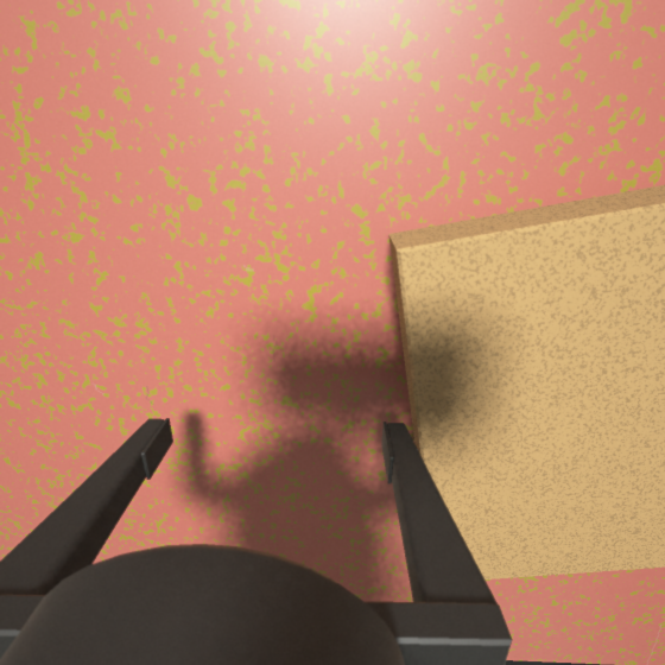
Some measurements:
Looking through the camera, the box at [543, 380] is about 0.10 metres away.
Looking through the camera, the surface at [353, 225] is about 0.11 metres away.
Looking through the camera, the surface at [158, 40] is about 0.09 metres away.
Looking through the camera, the surface at [401, 169] is about 0.10 metres away.
Looking through the camera, the surface at [49, 96] is about 0.10 metres away.
Looking through the camera, the surface at [213, 429] is about 0.14 metres away.
Given the surface at [305, 109] and the surface at [67, 304], the farther one from the lens is the surface at [67, 304].
